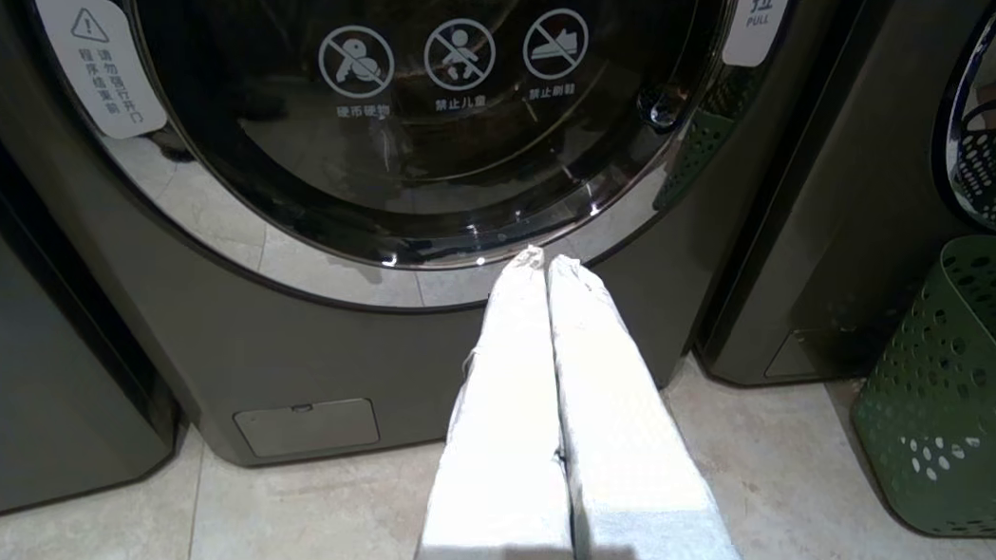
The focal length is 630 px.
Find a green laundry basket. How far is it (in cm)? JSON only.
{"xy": [975, 407], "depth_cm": 62.2}
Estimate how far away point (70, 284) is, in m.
0.615
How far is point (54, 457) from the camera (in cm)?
72.4
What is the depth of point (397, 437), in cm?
82.6
